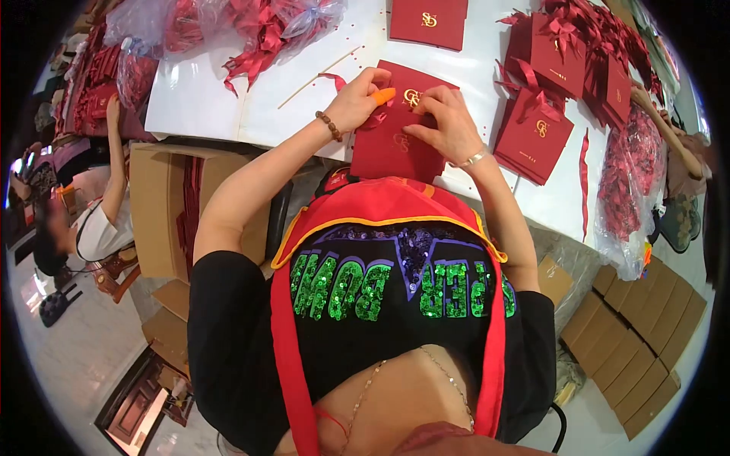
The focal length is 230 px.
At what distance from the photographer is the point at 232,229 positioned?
247 mm

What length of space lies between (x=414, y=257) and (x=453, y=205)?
0.500 feet

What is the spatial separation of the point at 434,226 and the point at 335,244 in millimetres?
86

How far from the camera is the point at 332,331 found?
15.1 cm

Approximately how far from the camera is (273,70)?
0.354m

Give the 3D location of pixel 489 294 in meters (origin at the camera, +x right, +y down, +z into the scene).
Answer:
(0.102, 0.052, 0.169)

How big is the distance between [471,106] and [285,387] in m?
0.498

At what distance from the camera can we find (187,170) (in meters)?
0.640

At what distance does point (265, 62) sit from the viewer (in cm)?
33.6

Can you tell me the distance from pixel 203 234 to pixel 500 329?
0.321 meters

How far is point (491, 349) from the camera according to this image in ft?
0.457

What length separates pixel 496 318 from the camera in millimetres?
152

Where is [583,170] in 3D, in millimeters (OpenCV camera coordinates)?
(537, -150, 370)

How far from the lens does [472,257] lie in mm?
180

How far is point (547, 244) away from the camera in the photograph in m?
1.524

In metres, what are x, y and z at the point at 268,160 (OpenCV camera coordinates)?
(-0.116, -0.085, 0.254)

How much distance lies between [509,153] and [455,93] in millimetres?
192
